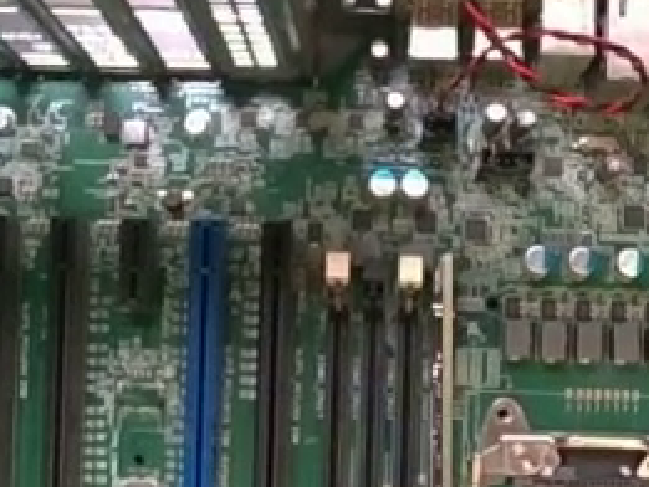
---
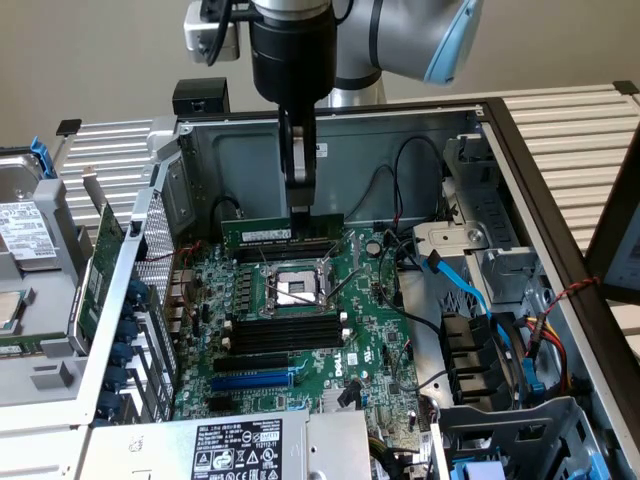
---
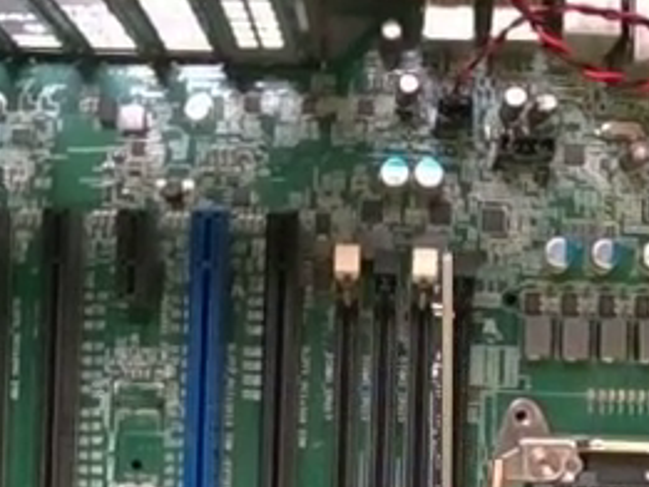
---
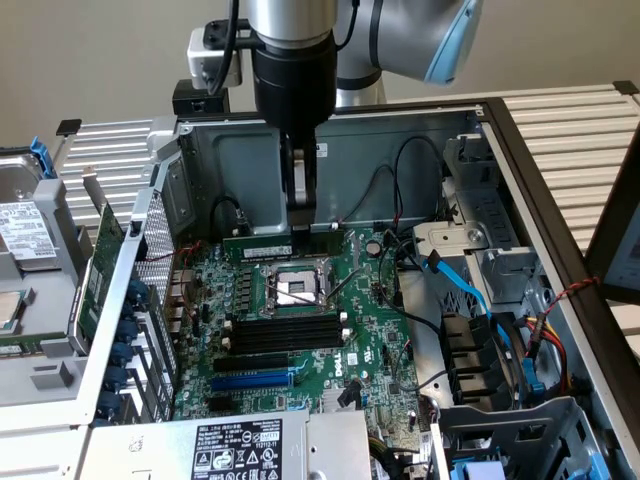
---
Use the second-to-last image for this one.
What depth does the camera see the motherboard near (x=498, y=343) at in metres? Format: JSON {"result_m": 0.270}
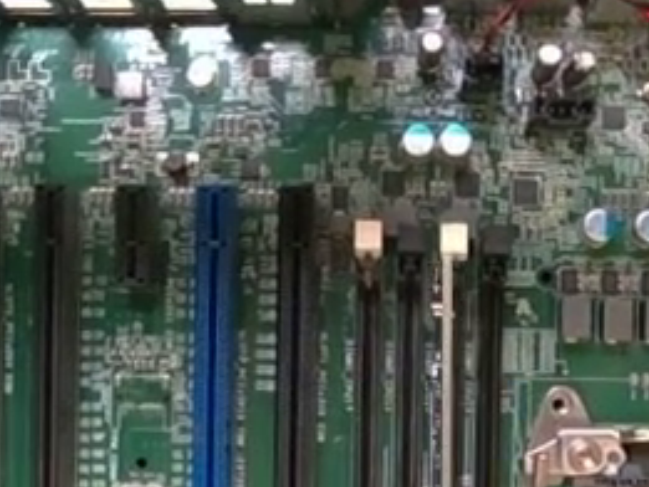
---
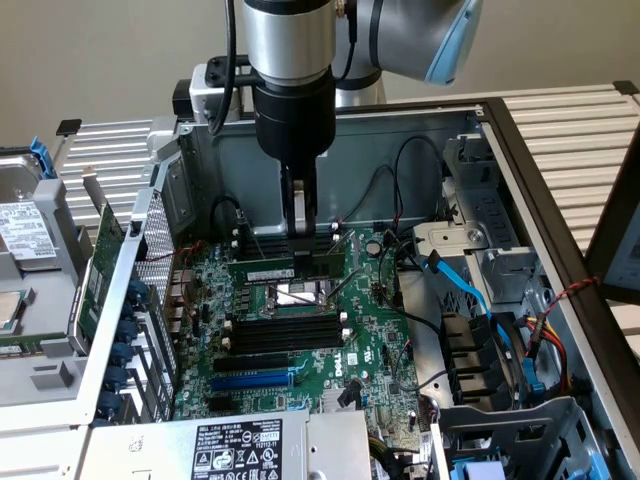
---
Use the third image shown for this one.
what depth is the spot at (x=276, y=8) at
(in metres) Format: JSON {"result_m": 0.248}
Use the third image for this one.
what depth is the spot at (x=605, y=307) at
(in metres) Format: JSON {"result_m": 0.269}
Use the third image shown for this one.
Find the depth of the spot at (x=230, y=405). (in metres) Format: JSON {"result_m": 0.272}
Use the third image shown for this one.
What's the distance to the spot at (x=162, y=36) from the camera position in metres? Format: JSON {"result_m": 0.272}
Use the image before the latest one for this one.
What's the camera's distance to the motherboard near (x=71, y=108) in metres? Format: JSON {"result_m": 0.264}
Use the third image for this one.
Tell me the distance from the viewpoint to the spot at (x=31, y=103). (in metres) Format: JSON {"result_m": 0.289}
